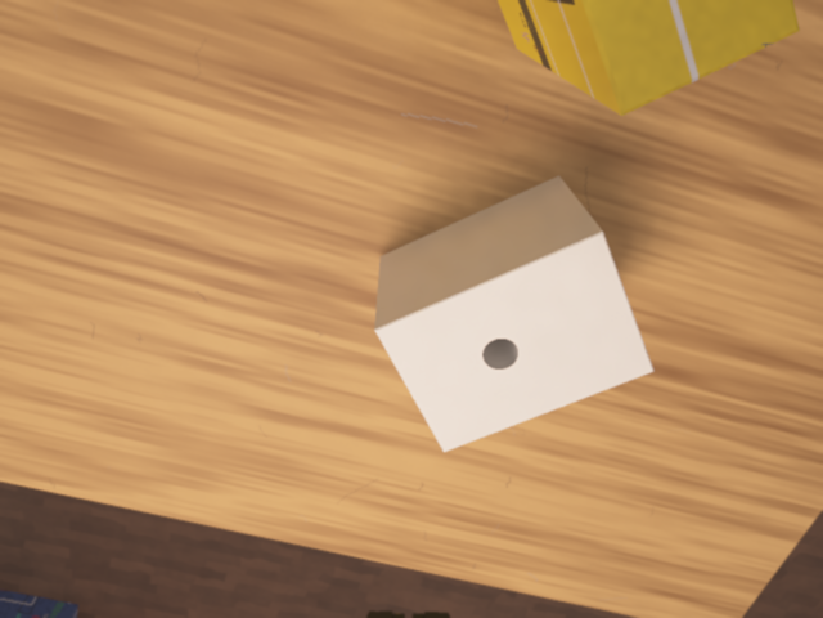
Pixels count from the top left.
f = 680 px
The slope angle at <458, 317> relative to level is 0 degrees.
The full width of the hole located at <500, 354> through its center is 12 millimetres.
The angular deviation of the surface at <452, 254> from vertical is 0 degrees.
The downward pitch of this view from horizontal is 64 degrees.
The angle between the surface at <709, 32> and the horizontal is 0 degrees.
